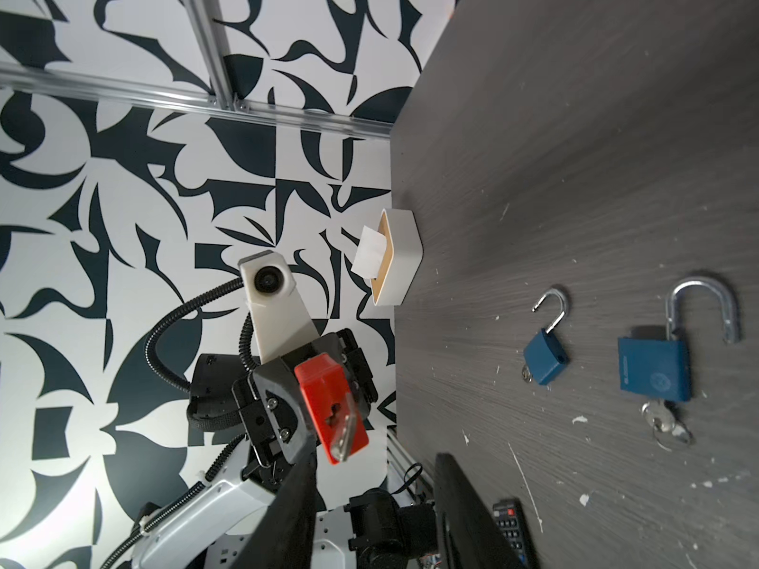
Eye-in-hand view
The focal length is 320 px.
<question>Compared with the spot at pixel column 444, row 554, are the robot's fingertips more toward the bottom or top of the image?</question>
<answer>The robot's fingertips are nearer the top of the image than the spot at pixel column 444, row 554.</answer>
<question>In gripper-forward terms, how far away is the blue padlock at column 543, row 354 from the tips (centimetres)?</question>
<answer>About 17.2 cm along the axis.</answer>
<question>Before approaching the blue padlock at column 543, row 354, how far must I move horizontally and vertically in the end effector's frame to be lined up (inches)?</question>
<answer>It's 6.1 in right and 3.7 in down.</answer>
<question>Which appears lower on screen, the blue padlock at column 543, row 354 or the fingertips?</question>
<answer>In the image, the fingertips appear lower than the blue padlock at column 543, row 354.</answer>
